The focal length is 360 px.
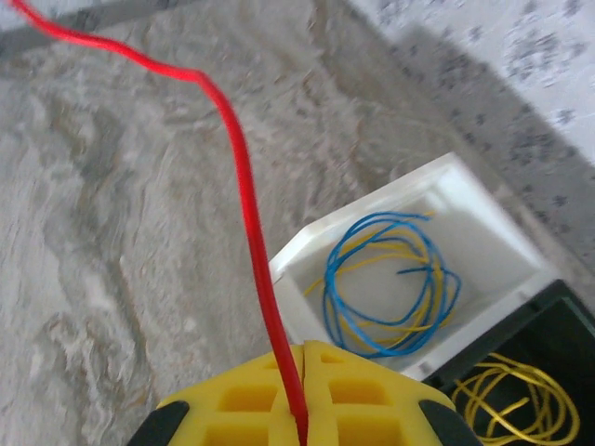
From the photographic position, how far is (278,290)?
273mm

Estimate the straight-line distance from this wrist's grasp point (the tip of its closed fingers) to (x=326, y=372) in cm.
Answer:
2.1

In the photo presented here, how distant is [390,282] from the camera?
12.64 inches

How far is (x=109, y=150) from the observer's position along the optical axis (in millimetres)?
355

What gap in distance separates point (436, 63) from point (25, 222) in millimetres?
448

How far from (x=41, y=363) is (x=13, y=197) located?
15.5cm

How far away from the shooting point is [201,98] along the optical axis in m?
0.392

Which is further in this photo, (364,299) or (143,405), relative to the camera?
(364,299)

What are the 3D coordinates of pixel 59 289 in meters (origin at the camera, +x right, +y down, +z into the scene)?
(-0.199, 0.055, 0.299)

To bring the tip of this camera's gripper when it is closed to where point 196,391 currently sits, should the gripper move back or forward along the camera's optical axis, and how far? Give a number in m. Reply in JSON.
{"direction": "back", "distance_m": 0.026}

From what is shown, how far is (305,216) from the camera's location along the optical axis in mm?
345

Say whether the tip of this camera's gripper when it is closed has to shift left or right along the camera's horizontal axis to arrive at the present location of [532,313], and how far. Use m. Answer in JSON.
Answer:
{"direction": "right", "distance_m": 0.156}

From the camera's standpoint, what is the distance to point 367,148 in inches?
15.10

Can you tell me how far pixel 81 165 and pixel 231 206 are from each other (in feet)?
0.494

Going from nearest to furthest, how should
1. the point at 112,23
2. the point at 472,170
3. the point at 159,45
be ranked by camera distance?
the point at 472,170 → the point at 159,45 → the point at 112,23

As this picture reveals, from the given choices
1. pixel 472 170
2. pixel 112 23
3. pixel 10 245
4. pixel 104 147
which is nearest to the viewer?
pixel 10 245

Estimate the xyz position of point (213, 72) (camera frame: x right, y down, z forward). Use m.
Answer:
(-0.096, -0.171, 0.408)

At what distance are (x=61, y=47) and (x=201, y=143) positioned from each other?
0.677ft

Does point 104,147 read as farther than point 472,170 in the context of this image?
No

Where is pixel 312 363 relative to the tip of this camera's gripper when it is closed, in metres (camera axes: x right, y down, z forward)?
(0.002, -0.005, -0.016)

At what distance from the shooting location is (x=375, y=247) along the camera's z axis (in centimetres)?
32.7

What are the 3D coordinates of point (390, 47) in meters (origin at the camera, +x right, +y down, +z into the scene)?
(0.114, -0.220, 0.452)

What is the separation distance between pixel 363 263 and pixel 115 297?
213 mm

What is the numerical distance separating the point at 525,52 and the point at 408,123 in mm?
122

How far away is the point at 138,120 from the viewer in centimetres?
37.3

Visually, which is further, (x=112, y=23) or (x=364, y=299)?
(x=112, y=23)

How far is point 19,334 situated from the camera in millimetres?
282
